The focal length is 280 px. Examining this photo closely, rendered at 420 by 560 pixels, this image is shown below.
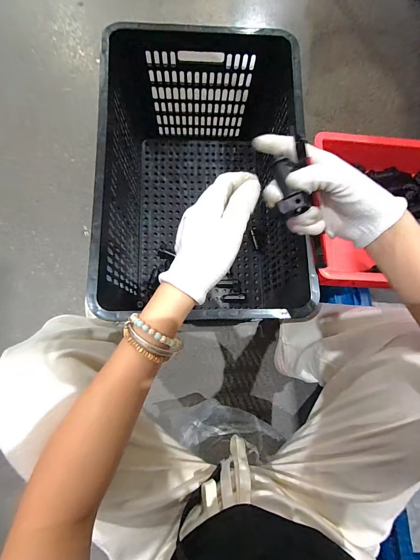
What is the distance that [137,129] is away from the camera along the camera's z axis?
0.778 metres

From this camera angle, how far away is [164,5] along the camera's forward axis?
894 mm

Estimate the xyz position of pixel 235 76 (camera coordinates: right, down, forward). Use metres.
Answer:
(0.056, -0.448, 0.618)

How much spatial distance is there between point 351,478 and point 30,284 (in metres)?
0.785

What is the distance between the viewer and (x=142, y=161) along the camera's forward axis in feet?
2.603

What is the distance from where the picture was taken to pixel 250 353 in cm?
73.6

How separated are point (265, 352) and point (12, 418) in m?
0.582

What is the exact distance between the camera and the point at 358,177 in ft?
0.851

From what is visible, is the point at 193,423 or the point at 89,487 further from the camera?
the point at 193,423

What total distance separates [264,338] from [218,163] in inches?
20.21

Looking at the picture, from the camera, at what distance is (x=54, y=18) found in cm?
87.9

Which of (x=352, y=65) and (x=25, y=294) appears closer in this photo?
(x=25, y=294)

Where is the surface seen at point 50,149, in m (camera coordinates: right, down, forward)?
(-0.456, -0.372, 0.803)

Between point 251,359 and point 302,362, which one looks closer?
point 302,362

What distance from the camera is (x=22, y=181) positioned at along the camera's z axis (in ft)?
2.550

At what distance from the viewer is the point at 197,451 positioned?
53.0cm

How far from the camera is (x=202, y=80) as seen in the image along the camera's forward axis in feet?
2.061

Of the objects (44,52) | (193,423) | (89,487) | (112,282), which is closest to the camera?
(89,487)

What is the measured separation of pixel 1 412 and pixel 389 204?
408 millimetres

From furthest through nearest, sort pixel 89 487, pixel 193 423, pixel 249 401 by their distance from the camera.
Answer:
pixel 249 401 > pixel 193 423 > pixel 89 487

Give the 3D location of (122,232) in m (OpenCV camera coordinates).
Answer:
(-0.185, -0.100, 0.595)

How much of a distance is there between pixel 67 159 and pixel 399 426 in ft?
3.069

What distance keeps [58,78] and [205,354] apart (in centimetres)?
93.3
